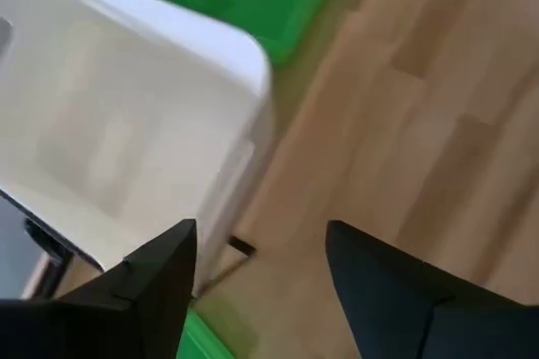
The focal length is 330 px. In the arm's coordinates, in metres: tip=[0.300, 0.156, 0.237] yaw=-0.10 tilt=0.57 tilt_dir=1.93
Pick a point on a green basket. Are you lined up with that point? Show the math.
Green basket: pixel (250, 12)
Spot straight below the gripper: (315, 231)
Error right in the picture ≈ -0.053 m
Error up in the picture ≈ 0.224 m
Picture right, in the arm's axes = (cos(yaw), sin(yaw)) = (cos(-0.10), sin(-0.10)) = (0.995, -0.100)
Picture up, in the arm's axes = (-sin(yaw), cos(yaw)) = (0.100, 0.995)
Move = error right · picture right + error up · picture up = -0.053 · (0.995, -0.100) + 0.224 · (0.100, 0.995) = (-0.030, 0.228) m
Target = tip + move = (0.300, 0.156) + (-0.030, 0.228) = (0.270, 0.384) m
Length of the move = √((-0.030)² + 0.228²) = 0.230 m
Lined up (within 0.02 m)? 0.230 ≥ 0.02, so no
